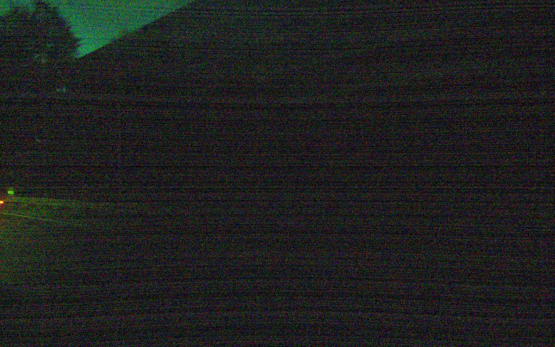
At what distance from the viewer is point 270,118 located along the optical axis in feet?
69.1

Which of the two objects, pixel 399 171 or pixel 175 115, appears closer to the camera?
pixel 399 171

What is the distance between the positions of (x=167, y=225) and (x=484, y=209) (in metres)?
9.24

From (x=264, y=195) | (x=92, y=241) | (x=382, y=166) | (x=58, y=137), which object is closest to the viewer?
(x=92, y=241)

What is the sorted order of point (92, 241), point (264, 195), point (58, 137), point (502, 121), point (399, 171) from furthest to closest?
point (58, 137), point (502, 121), point (264, 195), point (399, 171), point (92, 241)

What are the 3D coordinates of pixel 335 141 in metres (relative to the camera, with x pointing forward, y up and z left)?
(16.36, 2.04, -3.31)

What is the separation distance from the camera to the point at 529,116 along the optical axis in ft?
40.5

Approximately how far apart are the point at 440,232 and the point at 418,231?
0.36 metres

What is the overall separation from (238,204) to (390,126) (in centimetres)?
951

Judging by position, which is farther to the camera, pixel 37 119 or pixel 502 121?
pixel 37 119

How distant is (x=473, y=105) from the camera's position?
14.7 meters

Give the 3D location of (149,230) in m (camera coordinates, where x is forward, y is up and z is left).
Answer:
(8.69, -1.53, 3.94)

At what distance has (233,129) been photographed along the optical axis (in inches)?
1059

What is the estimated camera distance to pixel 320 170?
38.7 ft

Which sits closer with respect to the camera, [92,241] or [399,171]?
[92,241]

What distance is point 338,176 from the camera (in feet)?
36.6

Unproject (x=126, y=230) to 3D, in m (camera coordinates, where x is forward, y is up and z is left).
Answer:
(8.61, -1.51, 4.59)

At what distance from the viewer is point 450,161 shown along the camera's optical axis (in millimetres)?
9880

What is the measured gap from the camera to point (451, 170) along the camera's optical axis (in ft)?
31.7

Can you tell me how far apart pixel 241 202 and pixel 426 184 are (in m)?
6.62

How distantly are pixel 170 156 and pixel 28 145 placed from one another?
1273 cm

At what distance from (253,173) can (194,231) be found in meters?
5.25

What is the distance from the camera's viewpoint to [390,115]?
16082 mm
